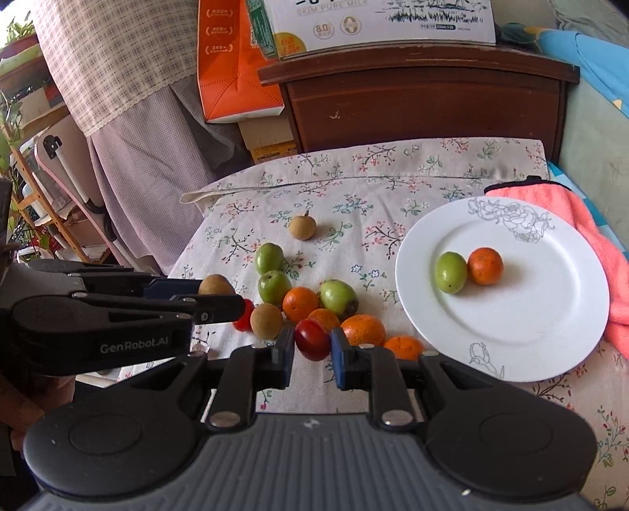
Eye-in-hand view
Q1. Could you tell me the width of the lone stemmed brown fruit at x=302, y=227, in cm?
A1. Roughly 3.0 centimeters

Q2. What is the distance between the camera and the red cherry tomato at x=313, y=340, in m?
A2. Roughly 0.130 meters

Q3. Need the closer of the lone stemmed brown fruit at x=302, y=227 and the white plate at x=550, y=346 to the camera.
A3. The white plate

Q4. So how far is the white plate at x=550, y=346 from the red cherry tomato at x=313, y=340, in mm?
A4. Roughly 173 millimeters

